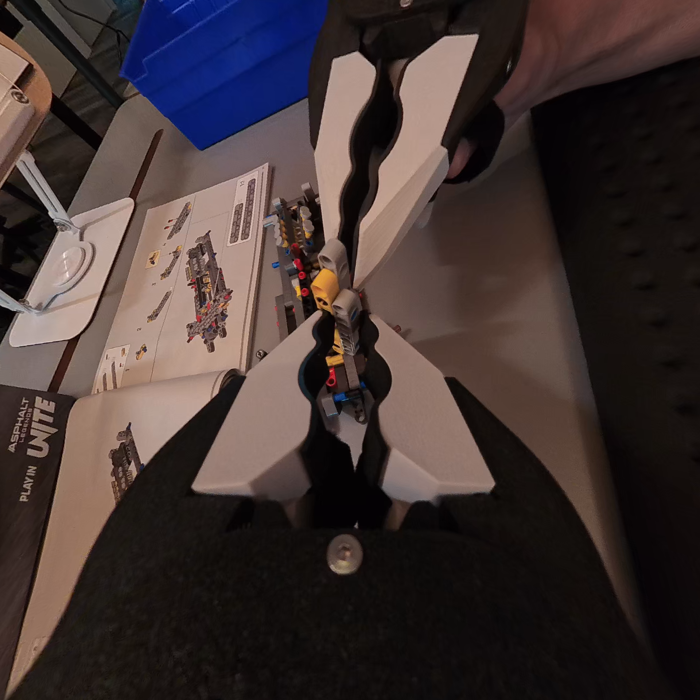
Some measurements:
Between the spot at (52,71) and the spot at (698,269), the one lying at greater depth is the spot at (52,71).
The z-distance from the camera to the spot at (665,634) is 119 millimeters.
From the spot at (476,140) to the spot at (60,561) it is 419 millimeters.
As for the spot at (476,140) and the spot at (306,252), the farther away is the spot at (306,252).
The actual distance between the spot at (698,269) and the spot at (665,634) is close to 170 millimeters.
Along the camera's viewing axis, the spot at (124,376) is 296 millimeters out.
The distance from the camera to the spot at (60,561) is 246 millimeters.
